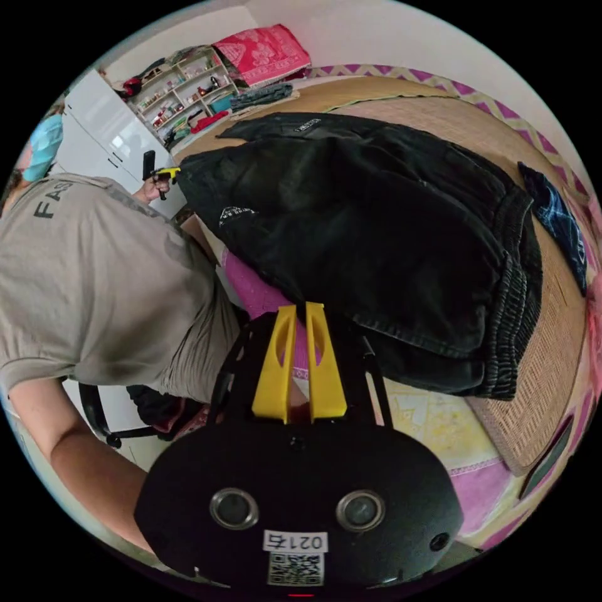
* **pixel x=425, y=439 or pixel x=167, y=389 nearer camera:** Pixel x=425, y=439.
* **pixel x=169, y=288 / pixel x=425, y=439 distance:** 48.2 cm.
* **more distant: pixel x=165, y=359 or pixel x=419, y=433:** Pixel x=165, y=359.
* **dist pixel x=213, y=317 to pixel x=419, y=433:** 42.6 cm.
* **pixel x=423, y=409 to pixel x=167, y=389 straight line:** 51.6 cm.
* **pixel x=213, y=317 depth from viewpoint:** 38.1 cm.
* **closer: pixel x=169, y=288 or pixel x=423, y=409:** Pixel x=423, y=409.
